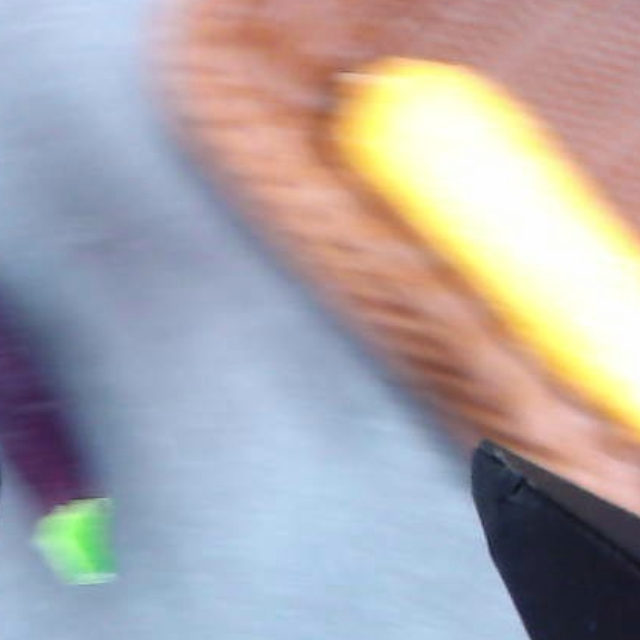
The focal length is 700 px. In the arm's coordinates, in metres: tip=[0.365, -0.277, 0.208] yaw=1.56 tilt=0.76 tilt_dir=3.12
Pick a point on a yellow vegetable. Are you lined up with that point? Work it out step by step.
Yellow vegetable: pixel (522, 279)
Where the gripper would land if lowered straight down: (236, 558)
Gap right in the image ≈ 0.118 m
Gap up in the image ≈ 0.104 m
Image right, in the arm's axes = (cos(yaw), sin(yaw)) = (cos(1.56), sin(1.56)) = (0.011, 1.000)
Image up, in the arm's axes = (-sin(yaw), cos(yaw)) = (-1.000, 0.011)
Move = gap right × image right + gap up × image up = 0.118 × (0.011, 1.000) + 0.104 × (-1.000, 0.011) = (-0.103, 0.119) m
Target = tip + move = (0.365, -0.277) + (-0.103, 0.119) = (0.262, -0.158) m
Length of the move = √((-0.103)² + 0.119²) = 0.157 m
Lined up (within 0.02 m)? 0.157 ≥ 0.02, so no
